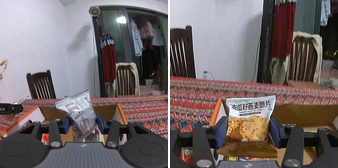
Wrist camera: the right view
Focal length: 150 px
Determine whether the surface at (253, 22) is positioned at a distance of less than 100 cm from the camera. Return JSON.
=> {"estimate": false}
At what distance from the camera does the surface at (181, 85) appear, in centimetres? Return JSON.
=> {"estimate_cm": 54.2}
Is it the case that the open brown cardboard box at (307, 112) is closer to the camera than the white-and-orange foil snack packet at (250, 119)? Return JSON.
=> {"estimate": false}
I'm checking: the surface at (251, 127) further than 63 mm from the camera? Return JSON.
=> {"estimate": true}
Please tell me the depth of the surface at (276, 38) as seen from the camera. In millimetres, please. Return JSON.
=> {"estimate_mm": 1416}
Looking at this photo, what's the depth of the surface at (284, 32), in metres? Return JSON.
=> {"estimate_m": 1.372}
